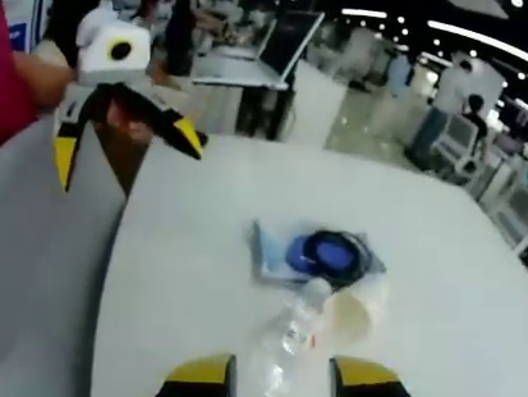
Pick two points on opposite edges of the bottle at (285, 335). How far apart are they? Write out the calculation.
Actual size ~ 4.3 cm
Edge pixels: (271, 329), (310, 347)
Size in pixels = sqrt((310 - 271)**2 + (347 - 329)**2) = 43 px
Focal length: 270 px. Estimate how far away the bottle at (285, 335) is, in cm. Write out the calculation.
Distance = focal length * actual size / size in pixels = 270 * 4.3 / 43 = 27.0 cm
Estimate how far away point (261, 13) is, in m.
3.110
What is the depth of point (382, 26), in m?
3.656
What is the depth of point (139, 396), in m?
0.216
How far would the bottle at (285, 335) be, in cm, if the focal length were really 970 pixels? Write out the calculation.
Distance = focal length * actual size / size in pixels = 970 * 4.3 / 43 = 97.0 cm
